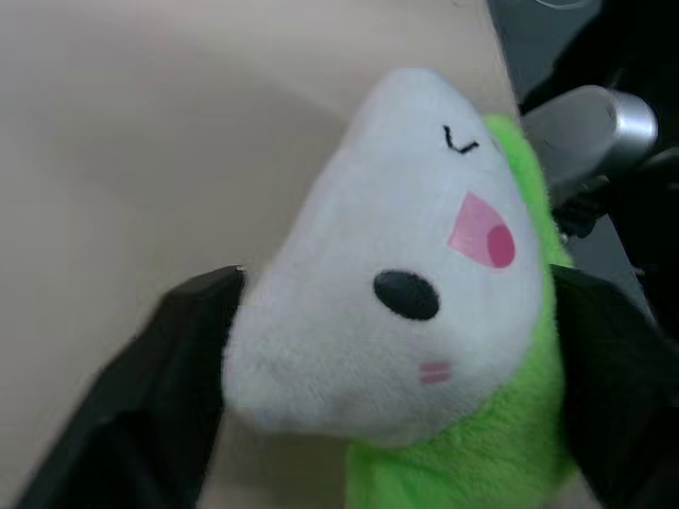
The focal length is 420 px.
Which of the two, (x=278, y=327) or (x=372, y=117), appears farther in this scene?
(x=372, y=117)

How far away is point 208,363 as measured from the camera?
0.075 metres

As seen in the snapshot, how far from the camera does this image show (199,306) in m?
0.075

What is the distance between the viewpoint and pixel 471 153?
81mm

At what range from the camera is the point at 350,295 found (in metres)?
0.064

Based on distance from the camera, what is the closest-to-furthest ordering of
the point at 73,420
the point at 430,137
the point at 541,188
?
the point at 73,420, the point at 430,137, the point at 541,188

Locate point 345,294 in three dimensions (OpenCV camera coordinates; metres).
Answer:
(0.001, 0.006, 0.064)

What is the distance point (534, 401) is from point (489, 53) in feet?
0.489

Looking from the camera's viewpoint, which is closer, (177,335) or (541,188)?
(177,335)

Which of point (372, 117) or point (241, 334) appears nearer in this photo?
point (241, 334)

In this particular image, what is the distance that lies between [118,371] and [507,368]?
0.060m

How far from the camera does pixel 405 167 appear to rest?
0.074 m

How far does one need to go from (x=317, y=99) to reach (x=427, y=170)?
0.083 meters

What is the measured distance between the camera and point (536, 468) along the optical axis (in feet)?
0.234

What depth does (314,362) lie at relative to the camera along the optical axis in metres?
0.063

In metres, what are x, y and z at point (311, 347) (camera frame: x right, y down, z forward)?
(-0.004, 0.014, 0.063)

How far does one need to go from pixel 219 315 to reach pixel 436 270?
42mm

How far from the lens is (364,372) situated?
0.062 m

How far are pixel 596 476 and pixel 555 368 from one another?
0.017m

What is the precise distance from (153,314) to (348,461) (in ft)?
0.155

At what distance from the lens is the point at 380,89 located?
0.308 feet

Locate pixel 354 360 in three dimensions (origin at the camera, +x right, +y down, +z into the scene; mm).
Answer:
(2, 16, 62)

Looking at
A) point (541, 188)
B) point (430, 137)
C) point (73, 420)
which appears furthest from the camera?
point (541, 188)
